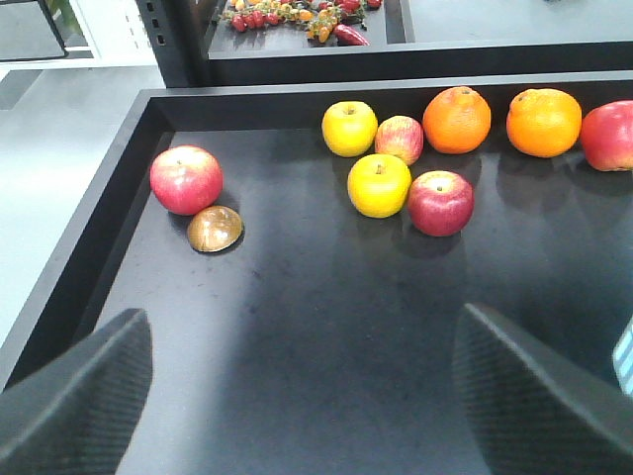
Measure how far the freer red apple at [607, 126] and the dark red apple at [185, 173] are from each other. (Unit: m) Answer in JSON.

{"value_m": 0.536}

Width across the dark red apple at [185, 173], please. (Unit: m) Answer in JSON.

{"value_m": 0.091}

